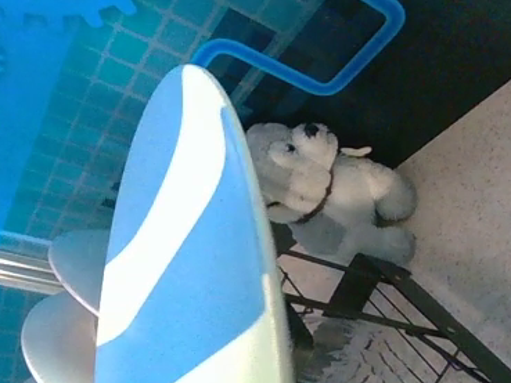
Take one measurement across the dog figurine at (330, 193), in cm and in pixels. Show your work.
Actual span ≈ 14.6 cm
Edges: (329, 259), (332, 133)
Apparent span = √((332 - 329)² + (259 - 133)²) = 126 px
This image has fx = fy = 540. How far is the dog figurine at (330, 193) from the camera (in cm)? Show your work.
Distance from the camera = focal length × actual span / apparent span = 540 × 14.6 / 126 = 62.6 cm
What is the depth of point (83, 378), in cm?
37.1
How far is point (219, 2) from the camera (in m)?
0.483
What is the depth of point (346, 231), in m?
0.615
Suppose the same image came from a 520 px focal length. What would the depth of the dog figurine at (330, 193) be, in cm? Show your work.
Distance from the camera = focal length × actual span / apparent span = 520 × 14.6 / 126 = 60.3 cm
